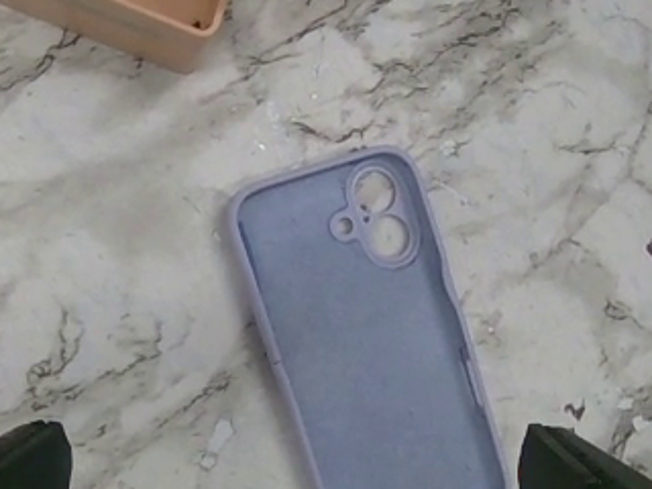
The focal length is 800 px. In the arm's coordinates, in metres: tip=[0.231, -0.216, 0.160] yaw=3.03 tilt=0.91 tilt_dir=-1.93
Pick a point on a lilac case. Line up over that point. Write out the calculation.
Lilac case: pixel (343, 253)
Going straight down, the gripper lands at: (187, 395)
Error right in the image ≈ 0.058 m
Error up in the image ≈ 0.053 m
Image right, in the arm's axes = (cos(yaw), sin(yaw)) = (cos(3.03), sin(3.03)) = (-0.994, 0.111)
Image up, in the arm's axes = (-sin(yaw), cos(yaw)) = (-0.111, -0.994)
Move = error right · image right + error up · image up = 0.058 · (-0.994, 0.111) + 0.053 · (-0.111, -0.994) = (-0.064, -0.046) m
Target = tip + move = (0.231, -0.216) + (-0.064, -0.046) = (0.167, -0.262) m
Length of the move = √((-0.064)² + (-0.046)²) = 0.079 m
Lined up already (within 0.02 m)? 0.079 ≥ 0.02, so no
